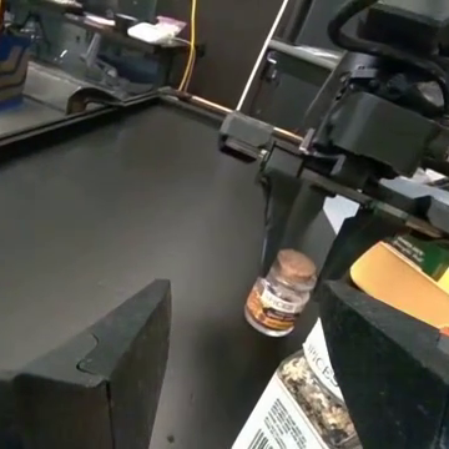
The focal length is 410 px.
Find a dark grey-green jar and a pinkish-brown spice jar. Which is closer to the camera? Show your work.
Dark grey-green jar: at (307, 398), depth ~ 16.7 cm
Pinkish-brown spice jar: at (280, 293), depth ~ 29.2 cm
Depths: 16.7 < 29.2
Answer: dark grey-green jar
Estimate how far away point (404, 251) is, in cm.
38.3
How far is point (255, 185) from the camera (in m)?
0.56
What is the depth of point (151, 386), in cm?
8.2
